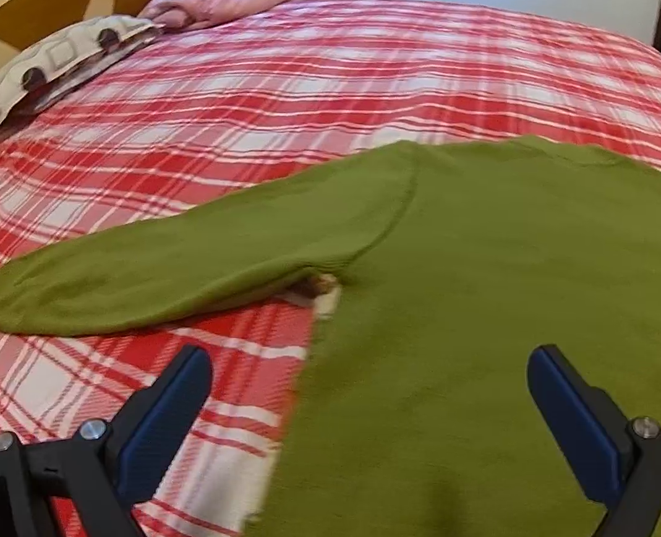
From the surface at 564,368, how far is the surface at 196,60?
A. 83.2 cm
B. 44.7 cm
A.
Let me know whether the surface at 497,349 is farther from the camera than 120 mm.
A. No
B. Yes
B.
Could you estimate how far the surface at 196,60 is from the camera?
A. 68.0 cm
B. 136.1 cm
A.
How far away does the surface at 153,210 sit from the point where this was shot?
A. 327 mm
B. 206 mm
A.
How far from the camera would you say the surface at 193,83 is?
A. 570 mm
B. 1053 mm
A.
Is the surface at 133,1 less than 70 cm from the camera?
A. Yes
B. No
B.
